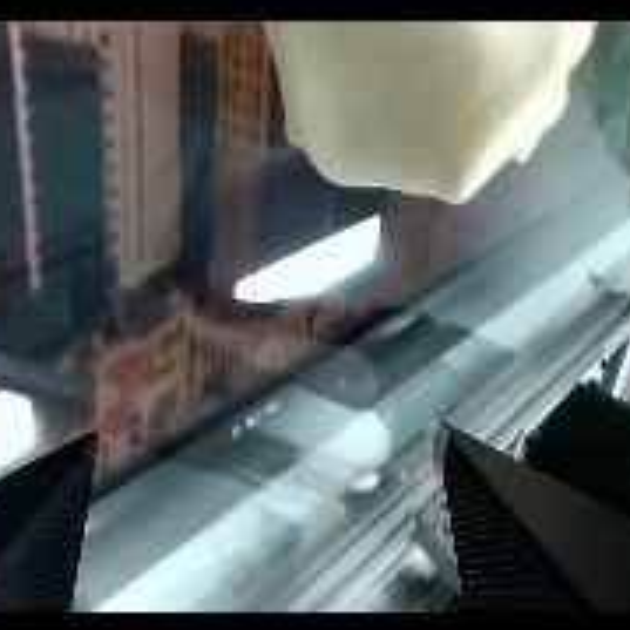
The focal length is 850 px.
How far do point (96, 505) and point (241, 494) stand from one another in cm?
6.6

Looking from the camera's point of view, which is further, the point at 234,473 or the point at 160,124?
the point at 234,473

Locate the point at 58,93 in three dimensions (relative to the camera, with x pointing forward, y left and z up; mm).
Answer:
(203, 62, 54)

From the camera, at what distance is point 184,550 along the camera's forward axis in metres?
0.311

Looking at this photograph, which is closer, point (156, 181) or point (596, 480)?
point (156, 181)

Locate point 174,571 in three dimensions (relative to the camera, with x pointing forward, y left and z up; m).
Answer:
(0.311, 0.052, -0.096)

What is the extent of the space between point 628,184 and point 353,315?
0.353 metres

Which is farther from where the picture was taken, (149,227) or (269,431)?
(269,431)

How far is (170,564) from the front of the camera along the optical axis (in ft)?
1.008

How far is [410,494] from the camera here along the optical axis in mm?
480

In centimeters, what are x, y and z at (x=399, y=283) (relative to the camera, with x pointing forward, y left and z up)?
(41.4, -4.1, 1.5)

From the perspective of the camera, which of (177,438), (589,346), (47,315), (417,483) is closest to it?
(47,315)

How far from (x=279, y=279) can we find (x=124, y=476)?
0.094 meters

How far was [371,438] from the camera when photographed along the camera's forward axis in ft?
1.353

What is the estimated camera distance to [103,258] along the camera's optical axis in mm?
240

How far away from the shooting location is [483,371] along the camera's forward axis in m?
0.510

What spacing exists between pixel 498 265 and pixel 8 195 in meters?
0.352

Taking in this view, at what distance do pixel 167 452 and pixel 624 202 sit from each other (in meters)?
0.450

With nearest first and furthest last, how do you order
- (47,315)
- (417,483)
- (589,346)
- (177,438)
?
(47,315), (177,438), (417,483), (589,346)

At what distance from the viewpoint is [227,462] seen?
1.101 ft

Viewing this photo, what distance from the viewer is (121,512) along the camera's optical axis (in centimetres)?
29.8

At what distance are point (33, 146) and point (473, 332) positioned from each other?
31.4 cm

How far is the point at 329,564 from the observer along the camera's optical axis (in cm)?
42.9
